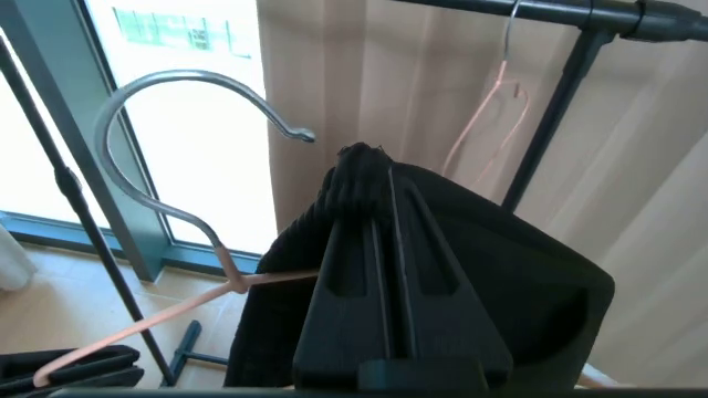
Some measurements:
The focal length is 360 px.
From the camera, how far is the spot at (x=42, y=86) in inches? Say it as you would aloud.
Thirty-four inches.

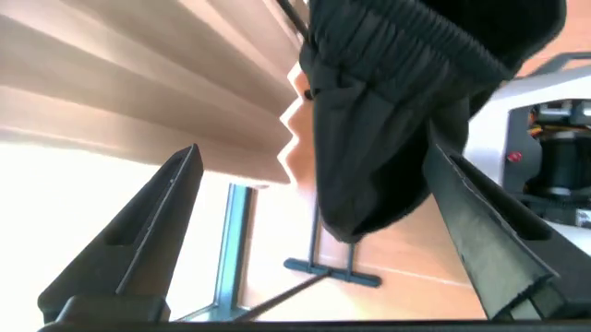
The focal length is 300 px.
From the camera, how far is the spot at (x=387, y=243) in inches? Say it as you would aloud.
Forty-five inches.

